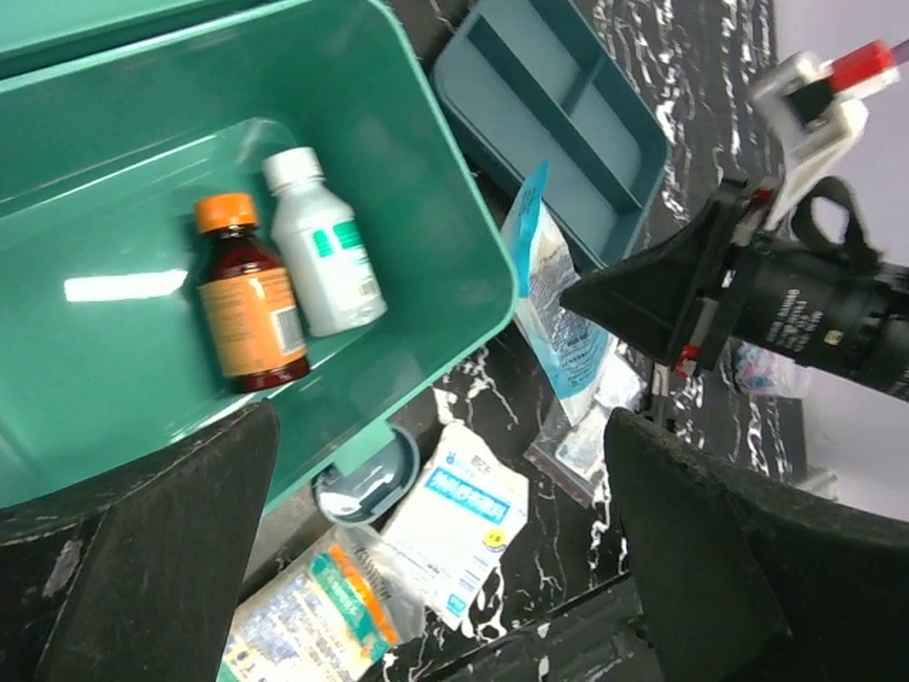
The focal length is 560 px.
The white packet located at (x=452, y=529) is the target; the vertical direction the white bottle located at (x=314, y=230) needs to travel in the image is down.
Vertical direction in the photo, the white packet to the brown bottle located at (x=247, y=294): up.
compared to the white packet, the brown bottle located at (x=247, y=294) is more to the left in this shot.
With respect to the white bottle located at (x=314, y=230), the white packet is positioned to the right in the frame.
